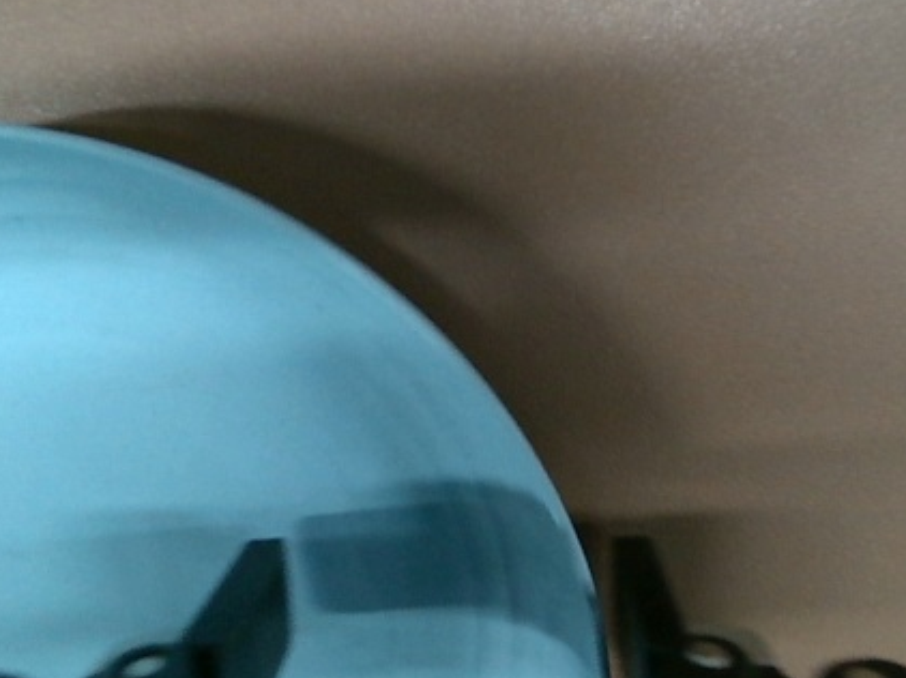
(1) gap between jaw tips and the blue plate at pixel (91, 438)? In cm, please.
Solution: The gap is 7.3 cm.
